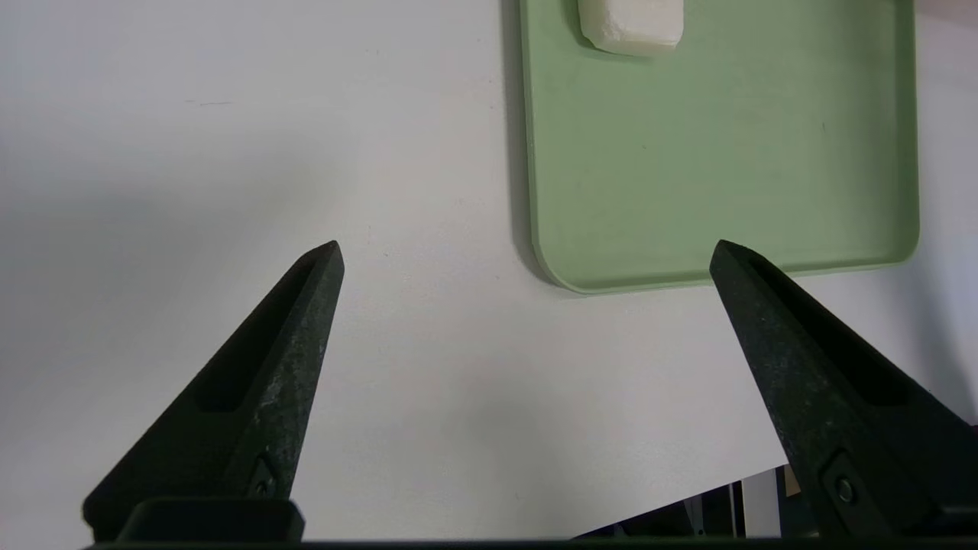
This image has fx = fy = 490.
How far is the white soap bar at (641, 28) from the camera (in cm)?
28.6
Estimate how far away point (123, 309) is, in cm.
19.7
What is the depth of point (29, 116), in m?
0.185
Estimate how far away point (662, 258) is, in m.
0.309
